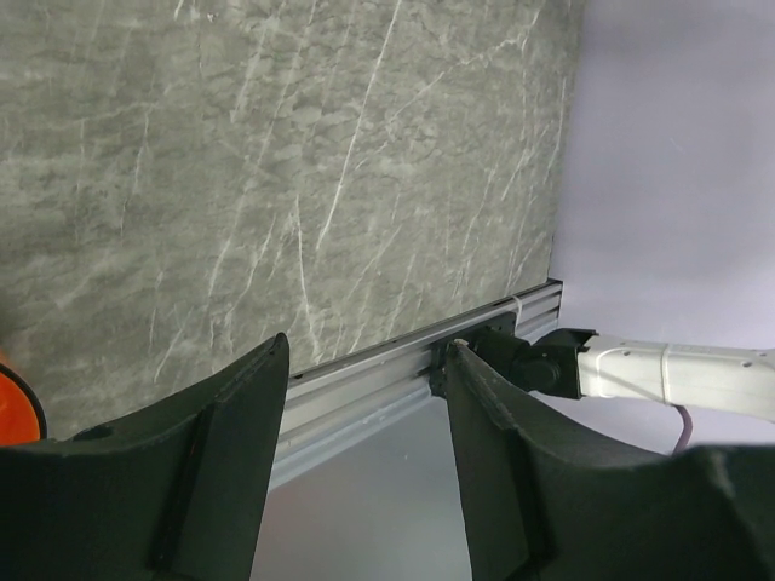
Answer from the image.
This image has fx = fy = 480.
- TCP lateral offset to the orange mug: Left 14 cm.
